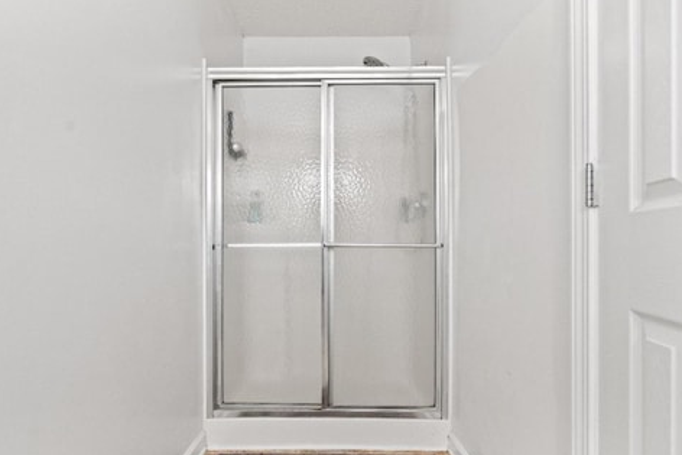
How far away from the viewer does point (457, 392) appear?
6.47 feet

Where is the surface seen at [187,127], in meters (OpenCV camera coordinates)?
(-0.65, -0.42, 1.89)

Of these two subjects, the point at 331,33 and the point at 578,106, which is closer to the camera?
the point at 578,106

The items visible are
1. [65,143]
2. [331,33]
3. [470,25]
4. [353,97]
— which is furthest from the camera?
[331,33]

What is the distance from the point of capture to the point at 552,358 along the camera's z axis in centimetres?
111

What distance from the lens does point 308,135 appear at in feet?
7.30

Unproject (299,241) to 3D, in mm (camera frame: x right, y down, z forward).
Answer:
(-205, 74, 2193)

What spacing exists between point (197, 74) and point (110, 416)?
58.0 inches

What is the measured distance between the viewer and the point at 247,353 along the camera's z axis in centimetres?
219

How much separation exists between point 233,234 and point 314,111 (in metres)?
0.72

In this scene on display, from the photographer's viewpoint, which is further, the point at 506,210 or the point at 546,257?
the point at 506,210

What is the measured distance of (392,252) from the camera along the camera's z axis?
2.21 meters

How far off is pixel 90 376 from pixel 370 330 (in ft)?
4.53

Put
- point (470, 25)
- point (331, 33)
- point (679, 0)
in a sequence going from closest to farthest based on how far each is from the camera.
point (679, 0), point (470, 25), point (331, 33)

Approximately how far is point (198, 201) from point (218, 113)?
1.54 ft

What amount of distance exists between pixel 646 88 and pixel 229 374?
77.1 inches

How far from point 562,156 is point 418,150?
115 cm

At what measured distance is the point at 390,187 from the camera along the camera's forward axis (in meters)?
2.21

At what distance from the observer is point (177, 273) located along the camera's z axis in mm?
1723

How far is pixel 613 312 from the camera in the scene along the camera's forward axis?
0.92m

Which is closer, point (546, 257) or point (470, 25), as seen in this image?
point (546, 257)

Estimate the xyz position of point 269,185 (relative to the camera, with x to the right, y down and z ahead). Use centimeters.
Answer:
(-35, -20, 221)

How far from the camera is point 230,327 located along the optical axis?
2160mm
